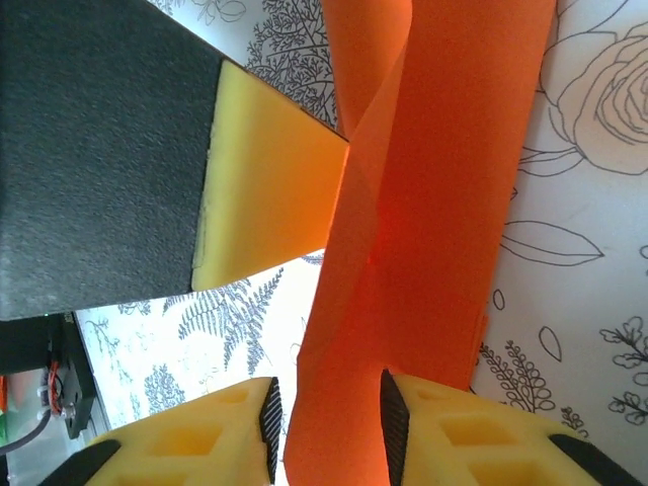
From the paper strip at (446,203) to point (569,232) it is 2.6 cm.
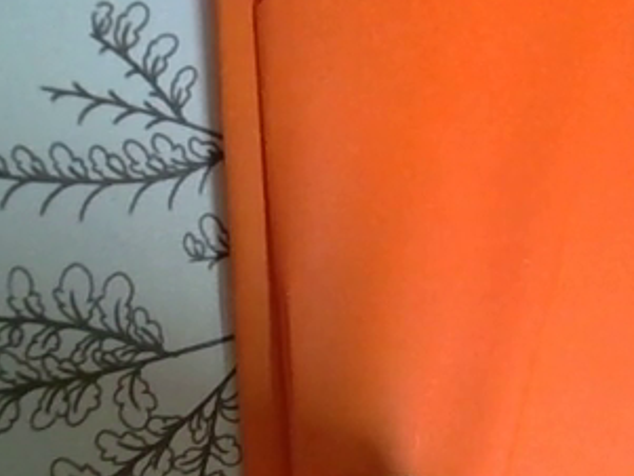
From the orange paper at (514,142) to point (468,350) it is 2.6 cm.
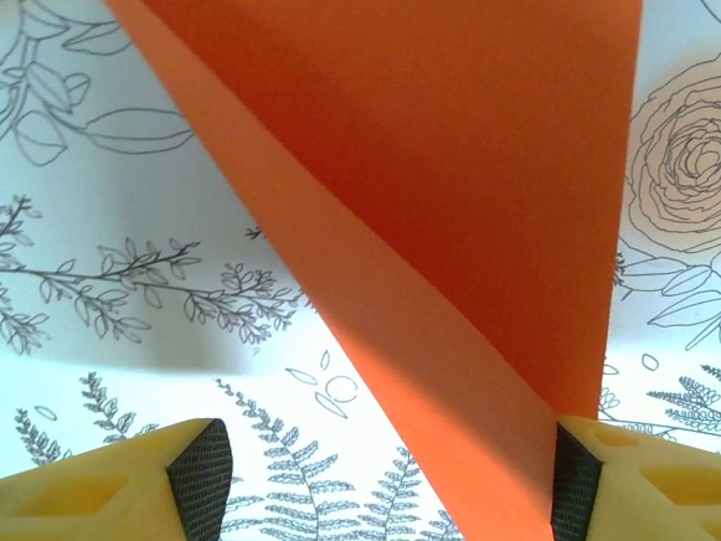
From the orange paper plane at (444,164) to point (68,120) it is 7.1 cm.
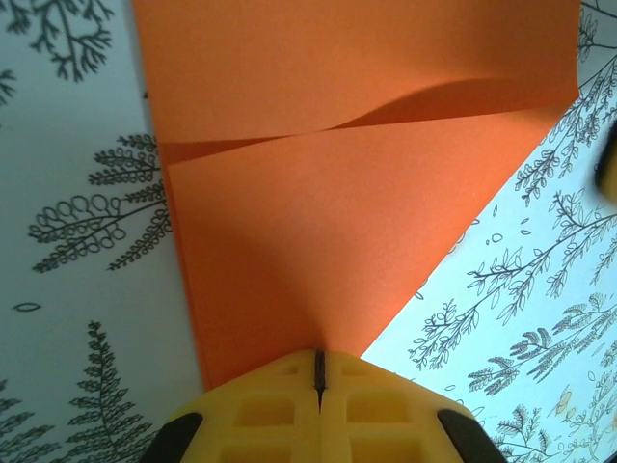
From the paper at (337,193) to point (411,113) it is 2.4 cm.
